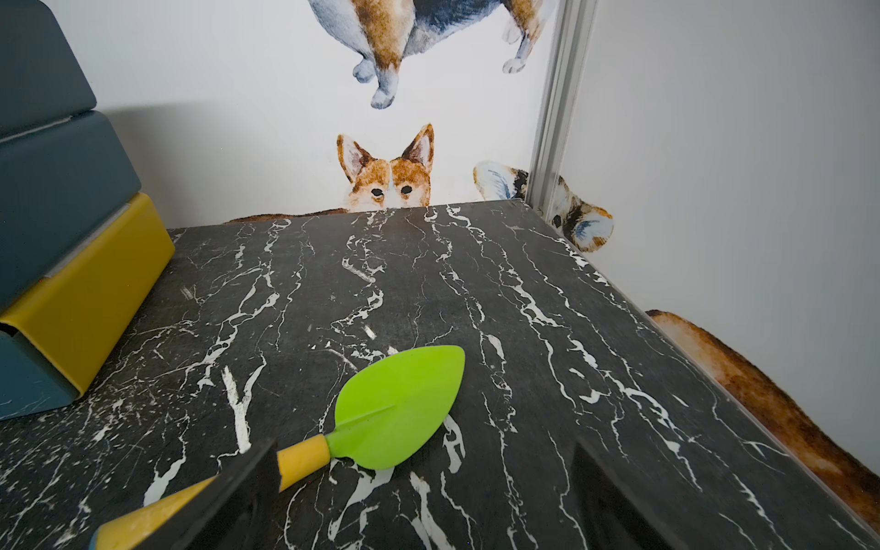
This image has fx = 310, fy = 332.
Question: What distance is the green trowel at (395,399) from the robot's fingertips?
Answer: 12.9 centimeters

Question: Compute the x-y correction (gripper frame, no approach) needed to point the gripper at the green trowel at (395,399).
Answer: left 2.4 centimeters, then down 8.2 centimeters

